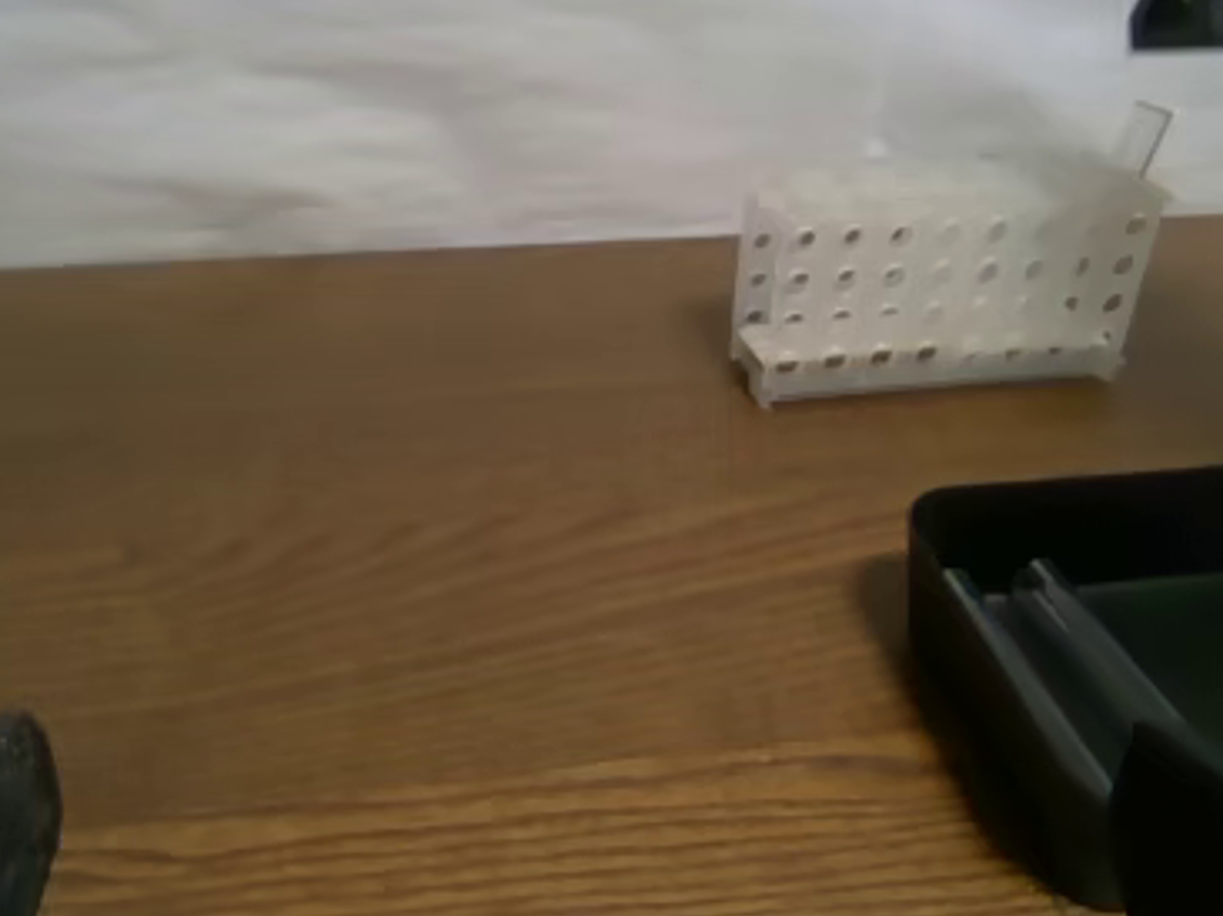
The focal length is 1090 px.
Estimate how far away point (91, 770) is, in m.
0.304
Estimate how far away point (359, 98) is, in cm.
57.3
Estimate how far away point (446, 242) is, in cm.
62.5
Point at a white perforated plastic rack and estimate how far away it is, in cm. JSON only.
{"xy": [927, 279], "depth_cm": 47.4}
